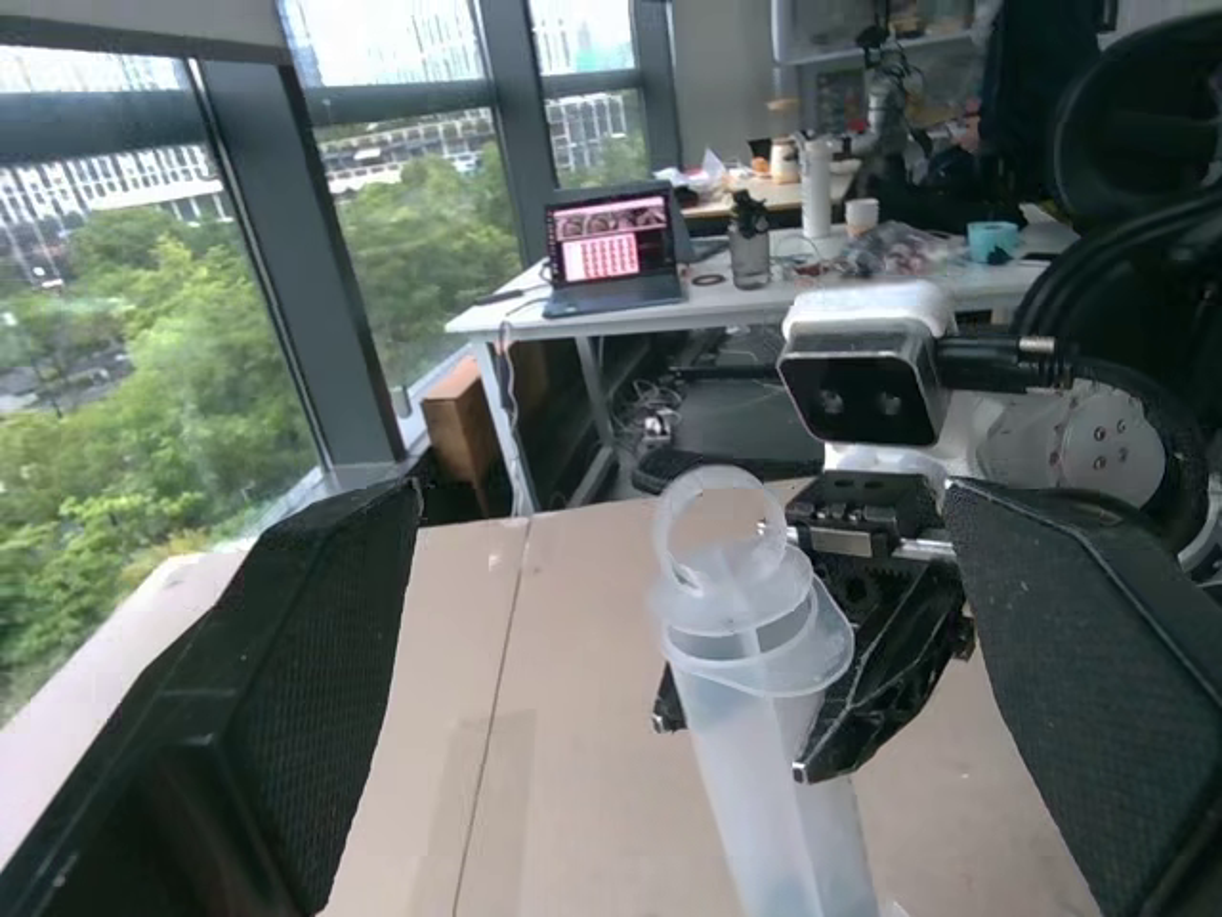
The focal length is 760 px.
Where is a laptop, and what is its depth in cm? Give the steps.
Location: (613, 262)
Edges: (549, 260), (674, 243)
Apparent size = √((674 - 549)² + (260 - 243)²) = 126 px
Physical size ≈ 26.5 cm
Depth = focal length · physical size / apparent size = 760 · 26.5 / 126 = 159.8 cm
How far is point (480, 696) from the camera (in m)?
0.521
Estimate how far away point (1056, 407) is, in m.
0.240
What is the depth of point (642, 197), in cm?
156.9
